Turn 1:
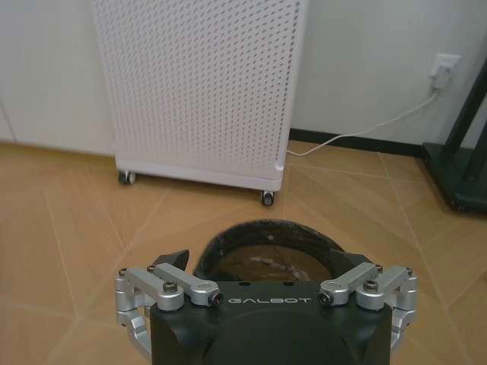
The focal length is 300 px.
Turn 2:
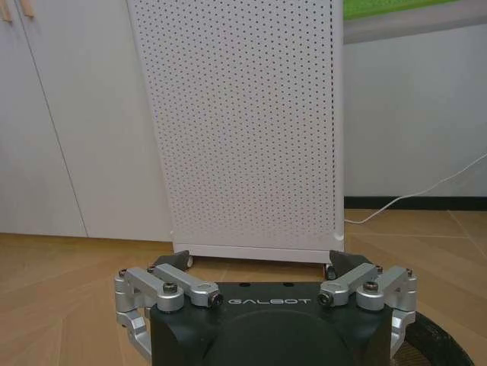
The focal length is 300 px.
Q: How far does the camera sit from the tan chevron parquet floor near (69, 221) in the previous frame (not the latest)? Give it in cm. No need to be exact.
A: Around 89 cm
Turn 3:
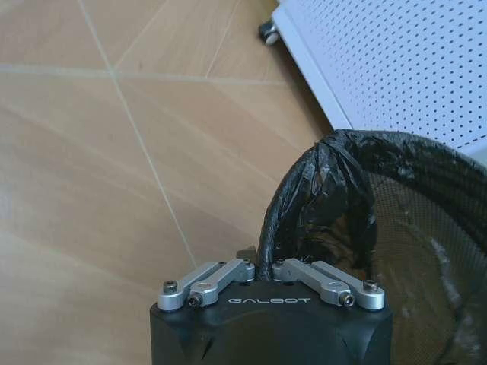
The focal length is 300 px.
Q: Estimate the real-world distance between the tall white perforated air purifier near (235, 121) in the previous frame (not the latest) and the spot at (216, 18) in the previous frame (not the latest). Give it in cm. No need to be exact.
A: Around 26 cm
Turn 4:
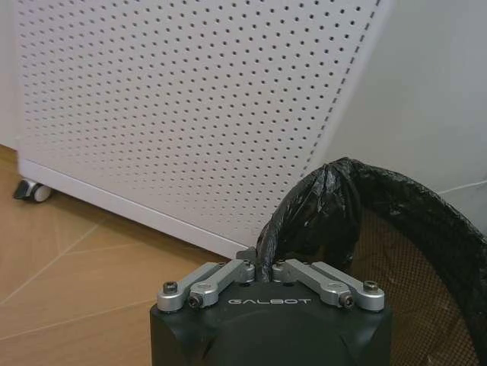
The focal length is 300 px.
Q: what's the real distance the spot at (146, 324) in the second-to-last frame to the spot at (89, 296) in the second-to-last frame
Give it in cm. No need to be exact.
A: Around 8 cm
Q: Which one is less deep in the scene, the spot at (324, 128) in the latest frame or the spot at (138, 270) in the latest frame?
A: The spot at (324, 128) in the latest frame
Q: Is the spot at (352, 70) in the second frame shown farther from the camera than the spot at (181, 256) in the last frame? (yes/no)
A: Yes
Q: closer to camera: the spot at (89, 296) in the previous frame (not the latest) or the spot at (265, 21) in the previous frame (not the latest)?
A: The spot at (89, 296) in the previous frame (not the latest)
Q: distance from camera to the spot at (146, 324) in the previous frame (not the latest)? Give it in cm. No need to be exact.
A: Around 38 cm
